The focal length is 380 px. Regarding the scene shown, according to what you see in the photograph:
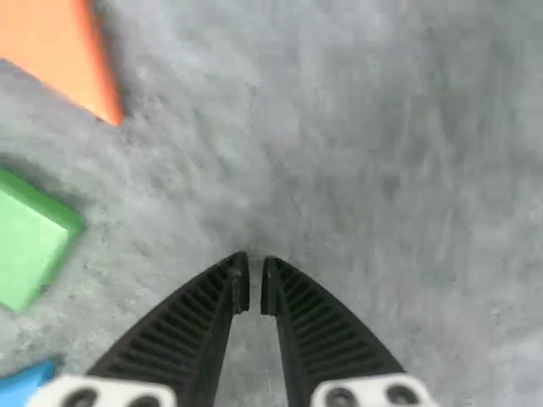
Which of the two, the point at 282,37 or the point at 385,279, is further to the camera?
the point at 385,279

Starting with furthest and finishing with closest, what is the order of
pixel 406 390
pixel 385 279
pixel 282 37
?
pixel 385 279, pixel 282 37, pixel 406 390

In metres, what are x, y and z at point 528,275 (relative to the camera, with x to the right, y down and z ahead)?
(0.083, 0.024, 0.127)

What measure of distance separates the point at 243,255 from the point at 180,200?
0.084 ft

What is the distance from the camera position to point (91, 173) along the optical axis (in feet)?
0.368

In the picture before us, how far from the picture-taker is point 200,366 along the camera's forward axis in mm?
83

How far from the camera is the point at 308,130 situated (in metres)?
0.110

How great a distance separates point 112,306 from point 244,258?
0.156 ft

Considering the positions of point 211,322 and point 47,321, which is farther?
point 47,321

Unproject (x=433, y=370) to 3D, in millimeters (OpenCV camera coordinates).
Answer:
(56, 60, 138)

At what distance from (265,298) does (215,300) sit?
0.050 feet

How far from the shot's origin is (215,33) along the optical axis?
10.2 cm

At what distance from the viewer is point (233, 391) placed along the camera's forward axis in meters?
0.137

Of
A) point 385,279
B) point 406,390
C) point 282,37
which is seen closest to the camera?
point 406,390

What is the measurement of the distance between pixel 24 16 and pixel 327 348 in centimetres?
10.7

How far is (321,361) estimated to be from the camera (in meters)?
0.084

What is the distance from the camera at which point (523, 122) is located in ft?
0.366

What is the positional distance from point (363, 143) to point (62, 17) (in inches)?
3.31

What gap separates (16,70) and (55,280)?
0.208ft

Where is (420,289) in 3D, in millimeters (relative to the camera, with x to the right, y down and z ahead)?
(47, 29, 128)

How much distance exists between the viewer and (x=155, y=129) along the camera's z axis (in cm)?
10.9

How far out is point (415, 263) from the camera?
12.5 cm
